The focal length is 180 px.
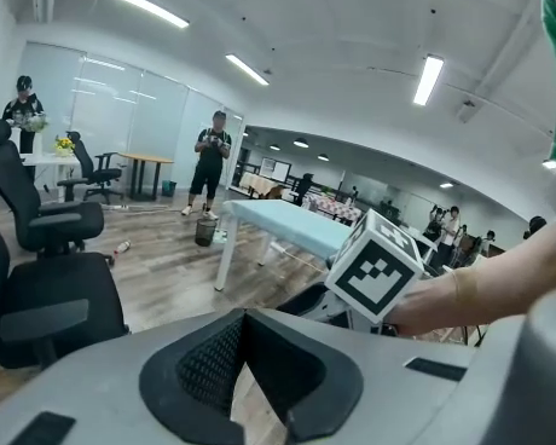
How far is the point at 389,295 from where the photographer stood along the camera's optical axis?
15.1 centimetres

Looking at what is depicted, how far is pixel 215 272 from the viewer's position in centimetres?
156.2

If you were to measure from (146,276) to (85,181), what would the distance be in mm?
879

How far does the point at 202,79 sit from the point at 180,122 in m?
1.126

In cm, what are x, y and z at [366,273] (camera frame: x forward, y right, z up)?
(15.8, 8.0, -4.5)

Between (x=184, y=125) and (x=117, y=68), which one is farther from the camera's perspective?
(x=184, y=125)

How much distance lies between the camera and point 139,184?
2.645 metres

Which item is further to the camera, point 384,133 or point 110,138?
point 384,133

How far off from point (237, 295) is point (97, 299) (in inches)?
41.90

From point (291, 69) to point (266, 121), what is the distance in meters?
1.431

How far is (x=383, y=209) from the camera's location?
9.082 feet

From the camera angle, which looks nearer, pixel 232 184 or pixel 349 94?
pixel 349 94

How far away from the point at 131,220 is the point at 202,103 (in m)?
3.146

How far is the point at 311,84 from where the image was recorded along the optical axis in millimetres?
3741

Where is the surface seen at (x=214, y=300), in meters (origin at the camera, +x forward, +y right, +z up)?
(1.250, -0.458, -0.591)

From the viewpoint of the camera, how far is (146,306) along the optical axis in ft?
3.044

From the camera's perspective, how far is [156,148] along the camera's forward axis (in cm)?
294.3

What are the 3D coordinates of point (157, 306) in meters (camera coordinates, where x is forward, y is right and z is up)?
(0.972, -0.765, -0.565)

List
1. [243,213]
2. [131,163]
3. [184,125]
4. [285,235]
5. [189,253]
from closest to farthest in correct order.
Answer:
[285,235]
[243,213]
[189,253]
[131,163]
[184,125]

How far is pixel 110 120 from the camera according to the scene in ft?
6.532

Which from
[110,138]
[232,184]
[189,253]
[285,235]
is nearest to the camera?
[285,235]

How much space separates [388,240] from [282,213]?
3.712 feet

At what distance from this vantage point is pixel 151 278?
3.803 feet
